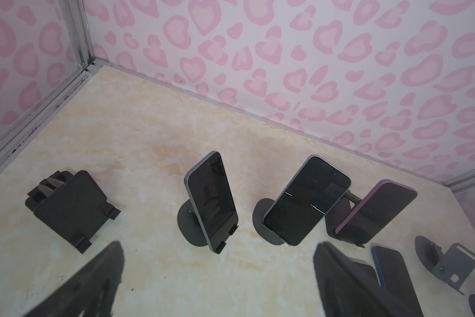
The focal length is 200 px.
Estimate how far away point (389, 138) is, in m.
0.580
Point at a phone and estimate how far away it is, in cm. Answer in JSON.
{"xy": [319, 183], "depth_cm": 31.0}
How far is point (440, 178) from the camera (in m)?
0.653
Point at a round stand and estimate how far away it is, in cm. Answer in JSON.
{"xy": [188, 221], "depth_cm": 36.1}
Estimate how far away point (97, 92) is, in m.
0.471
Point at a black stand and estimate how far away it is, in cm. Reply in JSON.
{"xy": [453, 266], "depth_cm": 41.7}
